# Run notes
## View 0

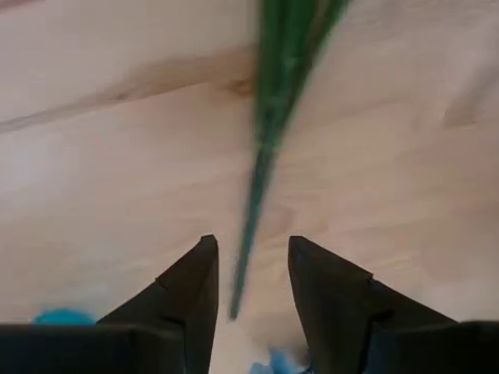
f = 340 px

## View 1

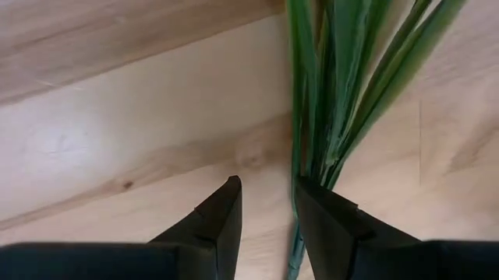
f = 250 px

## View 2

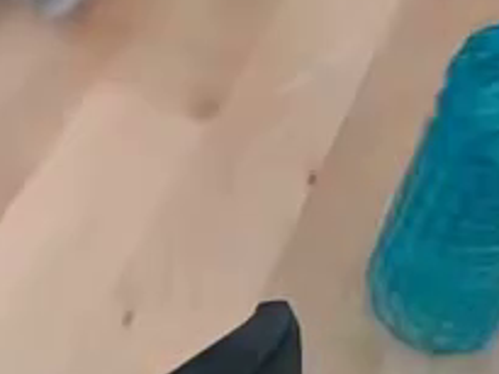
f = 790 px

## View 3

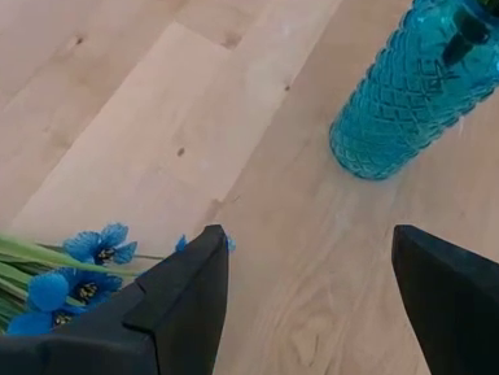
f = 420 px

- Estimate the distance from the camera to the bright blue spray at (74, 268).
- Maybe 19.3 cm.
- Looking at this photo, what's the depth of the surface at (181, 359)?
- Estimated at 7.2 cm.
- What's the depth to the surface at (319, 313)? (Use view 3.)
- It's about 23.7 cm away.
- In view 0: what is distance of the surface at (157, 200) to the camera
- 17.5 cm.
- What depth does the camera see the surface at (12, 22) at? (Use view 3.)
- The surface at (12, 22) sits about 27.2 cm away.
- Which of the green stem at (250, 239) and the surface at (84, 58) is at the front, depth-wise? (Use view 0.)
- The nearer one is the surface at (84, 58).
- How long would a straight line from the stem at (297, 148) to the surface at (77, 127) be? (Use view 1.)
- Estimated: 9.0 cm.
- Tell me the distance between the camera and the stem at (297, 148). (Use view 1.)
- 11.0 cm.
